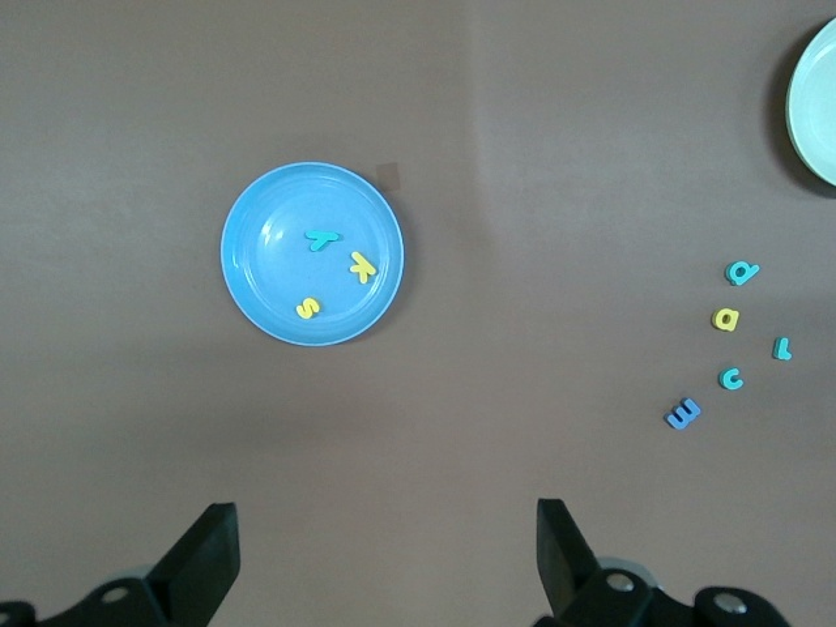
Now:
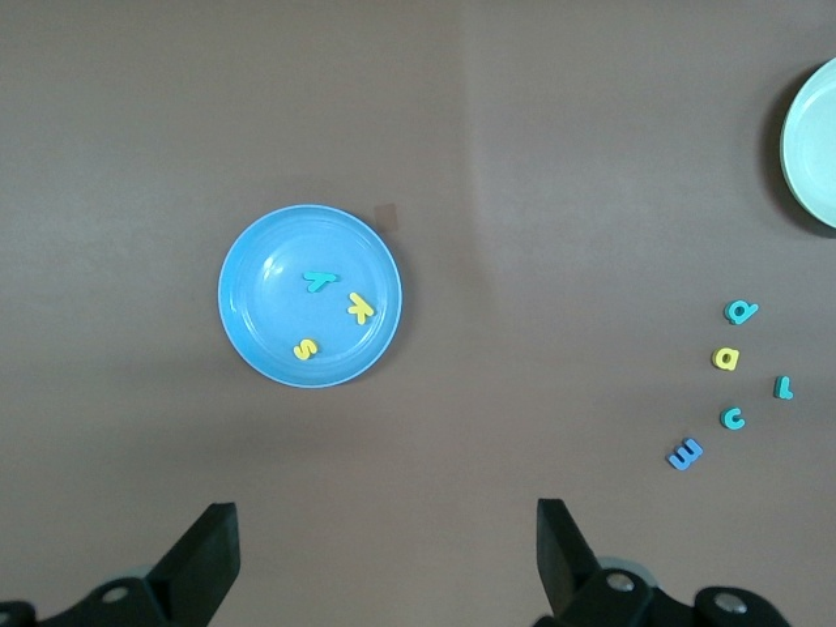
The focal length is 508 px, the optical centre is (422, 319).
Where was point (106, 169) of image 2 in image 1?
[106, 126]
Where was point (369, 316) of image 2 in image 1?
[371, 275]
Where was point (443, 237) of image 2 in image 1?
[445, 196]
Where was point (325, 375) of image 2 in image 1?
[327, 334]
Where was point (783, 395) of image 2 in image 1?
[781, 356]
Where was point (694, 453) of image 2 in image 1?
[692, 413]
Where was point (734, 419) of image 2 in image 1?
[732, 380]
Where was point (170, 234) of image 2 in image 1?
[172, 192]
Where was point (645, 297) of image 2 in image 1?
[647, 257]
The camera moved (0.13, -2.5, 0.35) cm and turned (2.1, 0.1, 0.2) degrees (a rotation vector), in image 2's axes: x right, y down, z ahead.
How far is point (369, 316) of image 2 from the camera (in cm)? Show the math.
Same point in image 1: (371, 275)
Lens distortion: small
Corrected for the turn = (371, 275) rotated by (-2.1, -0.1, -0.2) degrees = (370, 294)
Shift in y = 294 - 316 = -22 px
Pixels from centre = 294 - 319 = -25 px
Depth = (focal length × move down - pixels from centre × move ahead) / shift = (508 × (-2.5) - (-25) × 0.35) / (-22) = (-1270 - (-8.75)) / (-22) = -1261.25 / (-22) = 57.3 cm
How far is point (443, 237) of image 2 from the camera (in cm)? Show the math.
Same point in image 1: (445, 196)
Lens distortion: small
Corrected for the turn = (445, 196) rotated by (-2.1, -0.1, -0.2) degrees = (444, 215)
Shift in y = 215 - 237 = -22 px
Pixels from centre = 215 - 319 = -104 px
Depth = (focal length × move down - pixels from centre × move ahead) / shift = (508 × (-2.5) - (-104) × 0.35) / (-22) = (-1270 - (-36.4)) / (-22) = -1233.6 / (-22) = 56.1 cm
